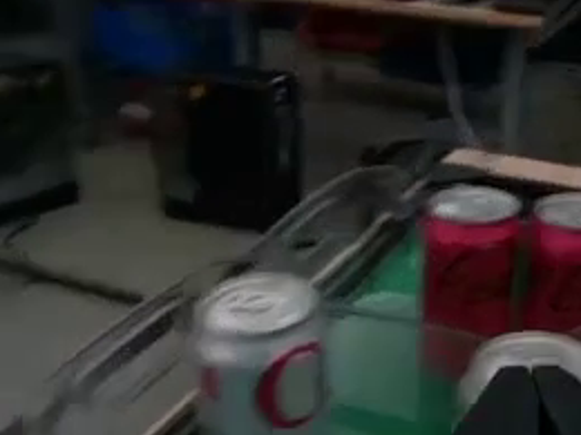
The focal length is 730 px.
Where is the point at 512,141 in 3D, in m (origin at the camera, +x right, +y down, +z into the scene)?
(0.872, -0.305, 2.781)

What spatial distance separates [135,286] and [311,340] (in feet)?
7.058

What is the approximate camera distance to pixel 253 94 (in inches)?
99.89

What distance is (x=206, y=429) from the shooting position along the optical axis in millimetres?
367

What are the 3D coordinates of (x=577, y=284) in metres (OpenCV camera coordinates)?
(0.178, 0.041, 0.427)

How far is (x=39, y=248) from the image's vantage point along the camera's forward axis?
8.898ft

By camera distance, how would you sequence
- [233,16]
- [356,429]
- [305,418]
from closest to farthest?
[305,418]
[356,429]
[233,16]

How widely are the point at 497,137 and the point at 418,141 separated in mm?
555

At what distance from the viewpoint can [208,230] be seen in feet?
9.121

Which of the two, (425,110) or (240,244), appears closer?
(240,244)

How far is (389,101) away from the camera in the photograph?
3961mm

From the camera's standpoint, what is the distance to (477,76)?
9.112 feet

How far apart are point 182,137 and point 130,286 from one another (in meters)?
0.602

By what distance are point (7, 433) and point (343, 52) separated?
8.479 feet

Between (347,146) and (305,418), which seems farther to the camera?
(347,146)

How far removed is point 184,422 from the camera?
0.456m

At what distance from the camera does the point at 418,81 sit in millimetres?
2934

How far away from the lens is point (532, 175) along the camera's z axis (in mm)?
813

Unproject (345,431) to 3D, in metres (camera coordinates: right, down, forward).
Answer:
(0.034, 0.137, 0.456)

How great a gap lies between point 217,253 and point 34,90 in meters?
0.917

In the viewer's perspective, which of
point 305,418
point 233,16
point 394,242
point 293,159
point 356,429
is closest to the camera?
point 305,418

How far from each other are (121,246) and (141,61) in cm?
105.5

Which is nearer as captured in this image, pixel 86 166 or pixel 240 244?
pixel 240 244
